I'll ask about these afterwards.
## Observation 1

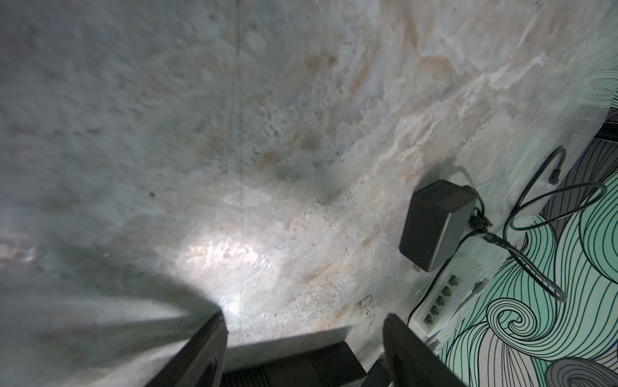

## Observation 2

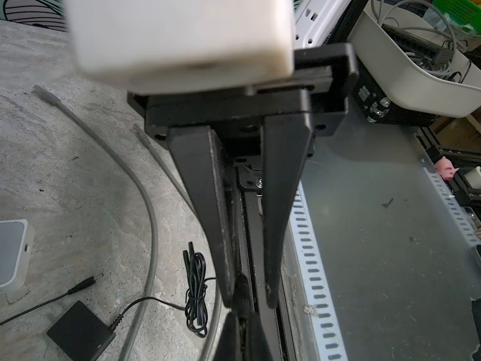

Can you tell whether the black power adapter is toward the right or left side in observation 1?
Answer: Right
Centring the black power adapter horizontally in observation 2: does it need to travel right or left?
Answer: Right
